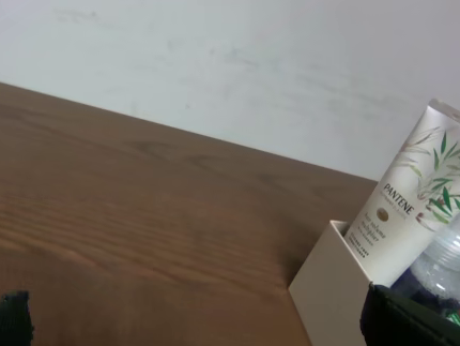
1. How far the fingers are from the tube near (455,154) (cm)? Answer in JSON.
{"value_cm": 21.9}
